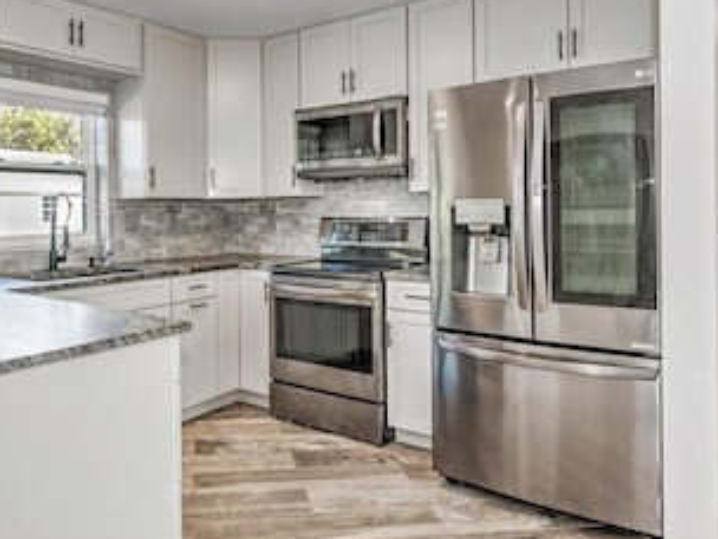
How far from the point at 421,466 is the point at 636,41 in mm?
2147

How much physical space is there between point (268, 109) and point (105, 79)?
1037mm

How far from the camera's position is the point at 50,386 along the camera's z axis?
5.10 feet

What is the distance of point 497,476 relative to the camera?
2872 mm

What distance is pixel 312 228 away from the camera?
4.47 m

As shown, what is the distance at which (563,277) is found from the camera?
8.66 feet

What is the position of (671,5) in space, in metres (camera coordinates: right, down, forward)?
(0.85, -0.73, 1.88)

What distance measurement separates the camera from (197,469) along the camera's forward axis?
3.09m

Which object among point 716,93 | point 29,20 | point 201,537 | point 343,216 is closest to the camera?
point 716,93

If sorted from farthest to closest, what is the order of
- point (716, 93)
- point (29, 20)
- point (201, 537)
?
point (29, 20)
point (201, 537)
point (716, 93)

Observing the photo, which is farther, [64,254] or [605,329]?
[64,254]

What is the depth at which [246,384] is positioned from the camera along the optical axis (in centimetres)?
401

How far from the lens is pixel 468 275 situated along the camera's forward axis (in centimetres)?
287

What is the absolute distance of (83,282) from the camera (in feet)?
10.0

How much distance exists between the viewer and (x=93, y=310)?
2.09 meters

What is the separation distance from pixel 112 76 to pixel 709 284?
3.28m

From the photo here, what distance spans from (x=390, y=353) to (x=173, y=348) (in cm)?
172

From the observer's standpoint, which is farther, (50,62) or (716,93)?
(50,62)

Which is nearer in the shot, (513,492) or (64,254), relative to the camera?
(513,492)

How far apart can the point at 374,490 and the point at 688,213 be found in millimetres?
1746

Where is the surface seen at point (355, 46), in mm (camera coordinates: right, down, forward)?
(-36, -1314, 3774)

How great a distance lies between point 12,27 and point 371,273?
2.17 meters

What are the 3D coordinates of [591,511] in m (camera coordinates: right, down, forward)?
(0.84, 0.89, 2.68)
